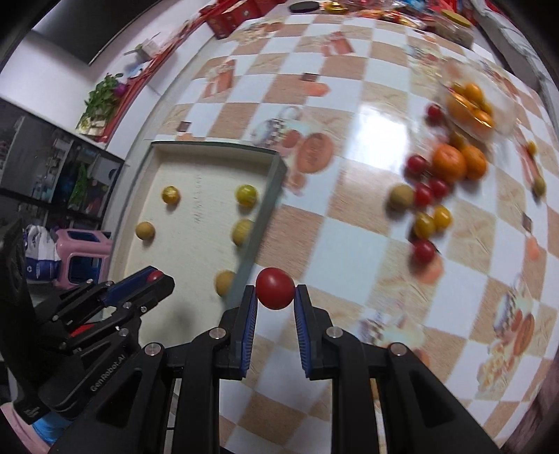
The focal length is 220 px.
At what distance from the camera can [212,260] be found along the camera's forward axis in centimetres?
22.5

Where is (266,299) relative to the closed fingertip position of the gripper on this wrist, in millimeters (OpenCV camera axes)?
(-5, -5, -19)

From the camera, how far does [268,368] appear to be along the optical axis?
19.0cm

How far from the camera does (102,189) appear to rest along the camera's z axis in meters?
1.11

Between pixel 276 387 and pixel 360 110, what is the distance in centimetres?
31.9

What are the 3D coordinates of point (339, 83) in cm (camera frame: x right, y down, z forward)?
(8.5, -20.2, 21.8)

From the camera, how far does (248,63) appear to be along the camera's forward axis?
27.7cm

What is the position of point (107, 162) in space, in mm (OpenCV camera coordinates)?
(-1135, -515, 1068)

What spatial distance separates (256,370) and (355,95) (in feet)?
1.10

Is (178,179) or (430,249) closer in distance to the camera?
(430,249)

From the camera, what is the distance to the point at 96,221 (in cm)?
113.2

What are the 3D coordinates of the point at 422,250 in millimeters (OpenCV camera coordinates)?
(124, 10, 149)

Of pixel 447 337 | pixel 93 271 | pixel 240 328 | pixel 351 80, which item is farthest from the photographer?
pixel 93 271

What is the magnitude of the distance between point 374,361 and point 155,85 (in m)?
1.78

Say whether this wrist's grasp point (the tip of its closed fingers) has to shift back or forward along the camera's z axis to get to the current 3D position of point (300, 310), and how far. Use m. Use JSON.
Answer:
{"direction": "back", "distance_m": 0.032}

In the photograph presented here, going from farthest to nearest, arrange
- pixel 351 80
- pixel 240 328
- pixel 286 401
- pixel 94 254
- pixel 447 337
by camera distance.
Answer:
pixel 94 254 → pixel 351 80 → pixel 286 401 → pixel 447 337 → pixel 240 328

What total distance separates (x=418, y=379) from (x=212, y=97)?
39.1 cm

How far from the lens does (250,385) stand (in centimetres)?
19.2

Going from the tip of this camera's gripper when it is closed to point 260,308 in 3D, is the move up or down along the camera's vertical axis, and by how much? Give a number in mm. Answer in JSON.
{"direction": "down", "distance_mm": 33}

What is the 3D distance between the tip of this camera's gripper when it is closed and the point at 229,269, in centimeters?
10.0

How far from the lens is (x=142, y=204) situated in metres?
0.28

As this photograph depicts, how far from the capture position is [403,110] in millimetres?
187

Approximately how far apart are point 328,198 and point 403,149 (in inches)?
4.00

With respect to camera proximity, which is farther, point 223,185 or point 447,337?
point 223,185

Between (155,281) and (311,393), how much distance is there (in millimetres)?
180

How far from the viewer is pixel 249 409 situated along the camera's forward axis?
18.7cm

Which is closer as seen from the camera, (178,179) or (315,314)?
(315,314)
